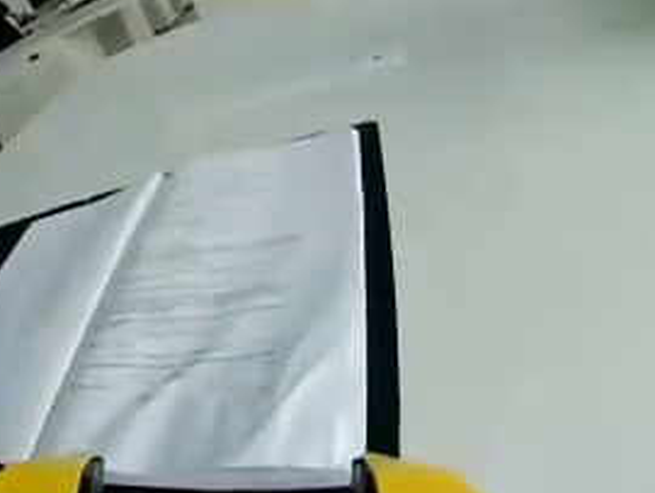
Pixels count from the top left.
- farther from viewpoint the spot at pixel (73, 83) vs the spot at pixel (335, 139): spot at pixel (73, 83)
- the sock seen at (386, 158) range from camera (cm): not in the image
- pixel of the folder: (219, 280)
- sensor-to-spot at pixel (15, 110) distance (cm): 237.7
